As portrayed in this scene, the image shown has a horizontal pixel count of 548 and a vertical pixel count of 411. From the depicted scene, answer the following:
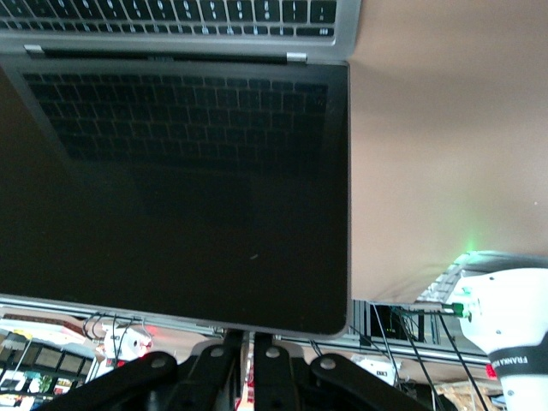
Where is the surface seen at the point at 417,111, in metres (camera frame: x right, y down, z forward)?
(0.123, -0.083, 0.286)

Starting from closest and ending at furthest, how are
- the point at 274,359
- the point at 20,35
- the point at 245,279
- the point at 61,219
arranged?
the point at 274,359
the point at 245,279
the point at 61,219
the point at 20,35

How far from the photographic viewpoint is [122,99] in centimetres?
23.2

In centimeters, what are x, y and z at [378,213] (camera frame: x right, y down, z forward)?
(13.1, 0.9, 42.2)

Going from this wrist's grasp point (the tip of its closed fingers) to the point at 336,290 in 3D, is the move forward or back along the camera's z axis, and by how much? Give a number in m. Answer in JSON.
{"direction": "back", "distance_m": 0.020}

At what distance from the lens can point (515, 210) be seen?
0.384 m

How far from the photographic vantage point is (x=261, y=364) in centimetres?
11.0

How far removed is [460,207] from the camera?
1.285 feet

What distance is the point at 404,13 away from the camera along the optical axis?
222 mm

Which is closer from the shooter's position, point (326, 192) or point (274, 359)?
point (274, 359)

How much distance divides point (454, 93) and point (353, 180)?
0.447ft

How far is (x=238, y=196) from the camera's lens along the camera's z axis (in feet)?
0.582

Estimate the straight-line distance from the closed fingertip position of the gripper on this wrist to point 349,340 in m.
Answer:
1.152

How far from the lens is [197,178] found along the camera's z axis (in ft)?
0.610

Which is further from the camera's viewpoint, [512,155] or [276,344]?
[512,155]

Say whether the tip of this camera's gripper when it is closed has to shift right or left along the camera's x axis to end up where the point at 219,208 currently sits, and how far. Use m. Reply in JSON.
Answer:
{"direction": "left", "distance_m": 0.019}

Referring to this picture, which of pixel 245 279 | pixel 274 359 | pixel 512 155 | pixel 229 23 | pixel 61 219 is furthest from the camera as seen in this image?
pixel 512 155

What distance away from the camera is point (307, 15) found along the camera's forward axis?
224mm

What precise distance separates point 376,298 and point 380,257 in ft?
0.638

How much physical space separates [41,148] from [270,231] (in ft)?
0.513

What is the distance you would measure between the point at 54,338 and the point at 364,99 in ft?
5.679

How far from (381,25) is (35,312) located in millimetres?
1623

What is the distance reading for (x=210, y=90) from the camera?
0.772ft

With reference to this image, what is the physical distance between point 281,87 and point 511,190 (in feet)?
0.943

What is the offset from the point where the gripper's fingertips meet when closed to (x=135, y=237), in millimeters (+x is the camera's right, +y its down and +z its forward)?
(-59, -44, 1)

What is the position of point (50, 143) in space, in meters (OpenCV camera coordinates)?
(-0.142, -0.040, 0.207)

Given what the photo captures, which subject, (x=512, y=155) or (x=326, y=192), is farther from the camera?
(x=512, y=155)
